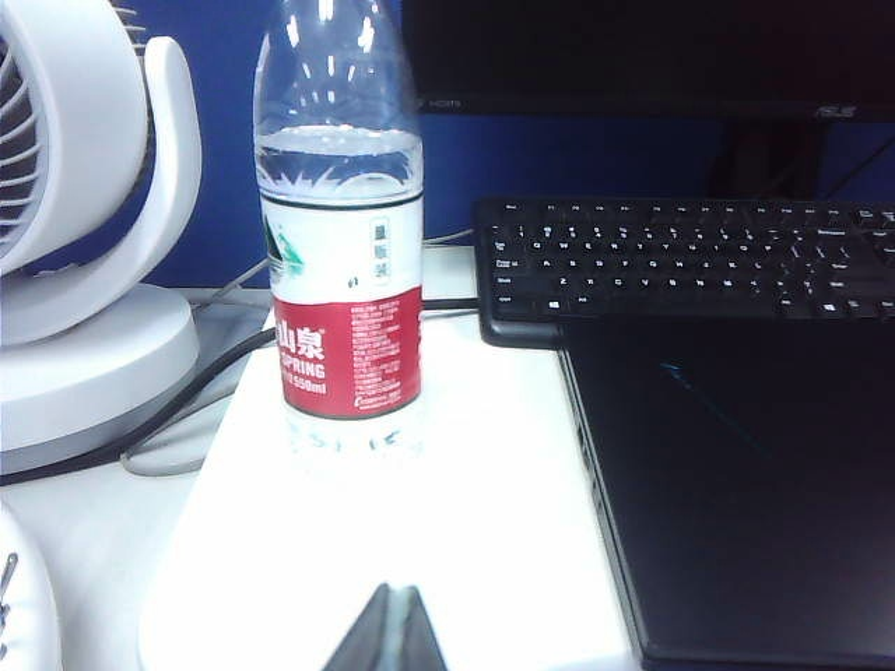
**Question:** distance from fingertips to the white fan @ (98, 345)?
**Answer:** Around 36.8 cm

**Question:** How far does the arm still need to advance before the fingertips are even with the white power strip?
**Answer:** Around 8.1 cm

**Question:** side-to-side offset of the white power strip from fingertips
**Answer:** 14.4 cm left

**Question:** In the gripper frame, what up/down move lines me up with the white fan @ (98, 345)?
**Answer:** 11.6 cm down

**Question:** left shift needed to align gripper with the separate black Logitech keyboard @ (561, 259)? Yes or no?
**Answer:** No

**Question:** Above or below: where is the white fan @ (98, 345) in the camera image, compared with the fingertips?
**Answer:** Above

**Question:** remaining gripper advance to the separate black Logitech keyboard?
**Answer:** Around 36.0 cm

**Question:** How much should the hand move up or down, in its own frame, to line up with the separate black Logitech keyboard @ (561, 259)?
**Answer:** 9.2 cm down

